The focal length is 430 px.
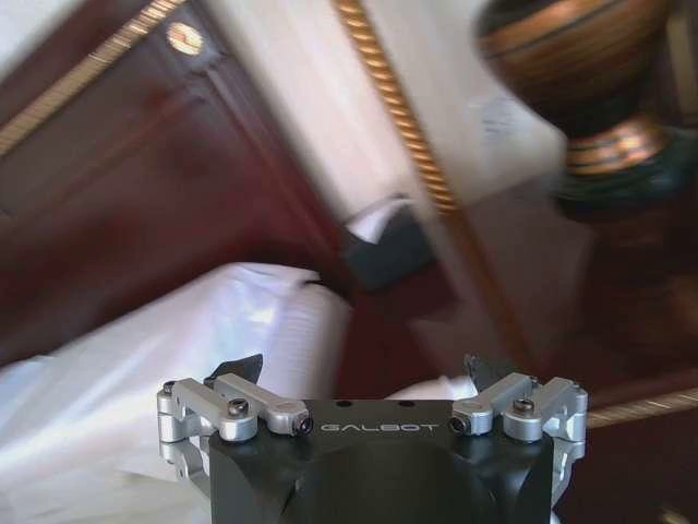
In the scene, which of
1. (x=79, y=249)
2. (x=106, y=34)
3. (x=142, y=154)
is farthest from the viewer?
(x=79, y=249)

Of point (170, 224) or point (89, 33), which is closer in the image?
point (89, 33)

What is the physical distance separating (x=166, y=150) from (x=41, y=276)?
18.82 inches

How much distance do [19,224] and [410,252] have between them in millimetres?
843

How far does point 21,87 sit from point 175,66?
0.287 metres

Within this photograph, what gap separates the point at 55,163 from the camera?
844 millimetres

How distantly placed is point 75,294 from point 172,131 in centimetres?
49.4

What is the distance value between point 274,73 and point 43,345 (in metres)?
0.908

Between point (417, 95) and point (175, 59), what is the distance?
43.6cm

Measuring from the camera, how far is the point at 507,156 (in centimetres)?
84.2

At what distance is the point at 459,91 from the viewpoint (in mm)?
791

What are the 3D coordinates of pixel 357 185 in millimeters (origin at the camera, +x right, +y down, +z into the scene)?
(27, -172, 920)

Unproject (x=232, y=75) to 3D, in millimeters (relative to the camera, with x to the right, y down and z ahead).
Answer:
(-196, -332, 745)

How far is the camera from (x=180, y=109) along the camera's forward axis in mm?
772

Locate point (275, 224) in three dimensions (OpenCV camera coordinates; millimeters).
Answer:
(-143, -84, 883)

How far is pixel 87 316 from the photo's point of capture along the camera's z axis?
3.368 feet

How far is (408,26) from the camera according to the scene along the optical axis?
75.5 centimetres

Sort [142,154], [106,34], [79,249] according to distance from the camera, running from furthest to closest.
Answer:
[79,249] > [142,154] > [106,34]

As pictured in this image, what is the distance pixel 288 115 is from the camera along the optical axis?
851 mm

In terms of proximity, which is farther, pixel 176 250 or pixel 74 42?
pixel 176 250

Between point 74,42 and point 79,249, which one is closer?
point 74,42

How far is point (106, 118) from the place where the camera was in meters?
0.789

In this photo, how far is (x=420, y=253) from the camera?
0.736m
